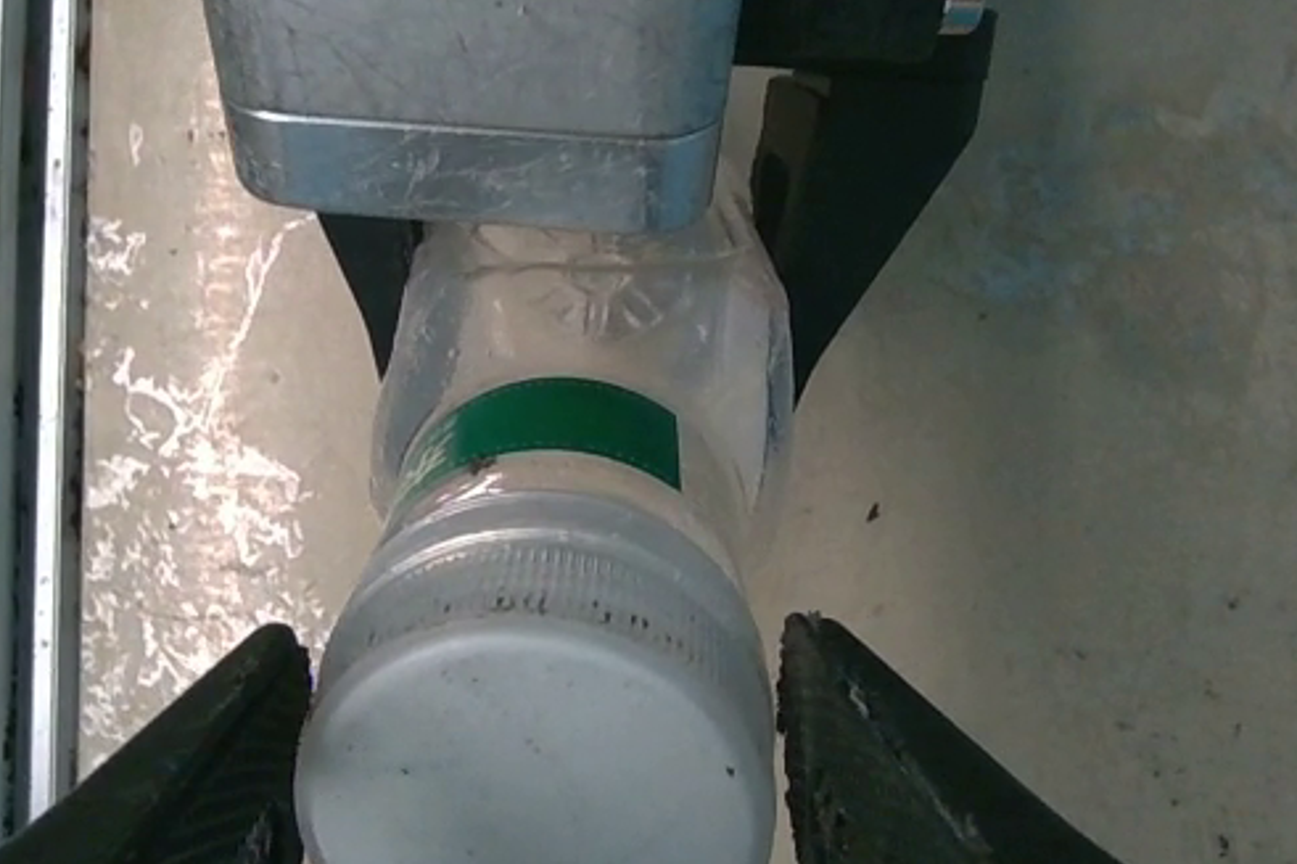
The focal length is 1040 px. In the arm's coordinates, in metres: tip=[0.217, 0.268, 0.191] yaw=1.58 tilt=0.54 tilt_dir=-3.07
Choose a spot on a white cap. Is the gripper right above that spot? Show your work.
White cap: pixel (534, 767)
Spot straight below the gripper: (547, 677)
Gap right in the image ≈ -0.001 m
Gap up in the image ≈ -0.002 m
Image right, in the arm's axes = (cos(yaw), sin(yaw)) = (cos(1.58), sin(1.58)) = (-0.009, 1.000)
Image up, in the arm's axes = (-sin(yaw), cos(yaw)) = (-1.000, -0.009)
Move = gap right * image right + gap up * image up = -0.001 * (-0.009, 1.000) + (-0.002) * (-1.000, -0.009) = (0.002, -0.001) m
Target = tip + move = (0.217, 0.268) + (0.002, -0.001) = (0.219, 0.267) m
Distance to move = sqrt(0.002^2 + (-0.001)^2) = 0.002 m
Lined up (within 0.02 m)? 0.002 < 0.02, so yes
